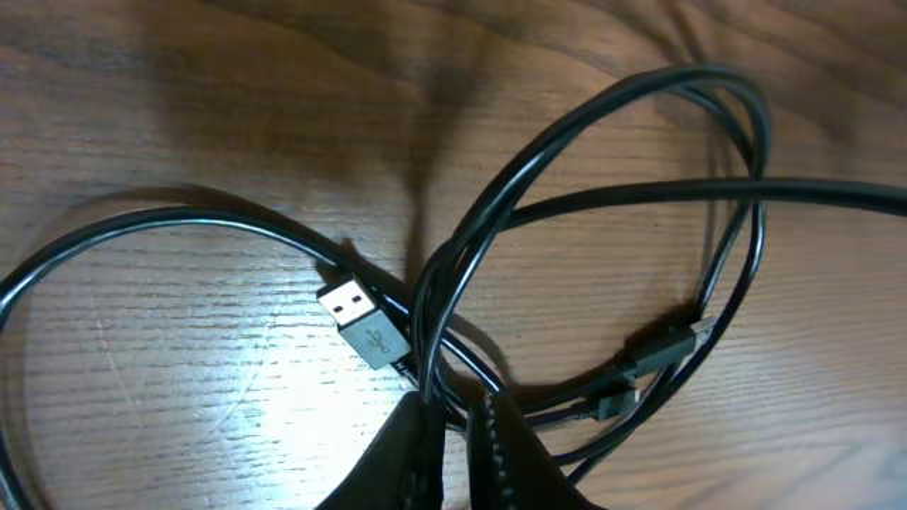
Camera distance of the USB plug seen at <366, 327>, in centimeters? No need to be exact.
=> roughly 14 cm
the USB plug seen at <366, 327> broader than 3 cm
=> no
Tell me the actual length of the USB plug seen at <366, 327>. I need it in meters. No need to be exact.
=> roughly 0.03 m
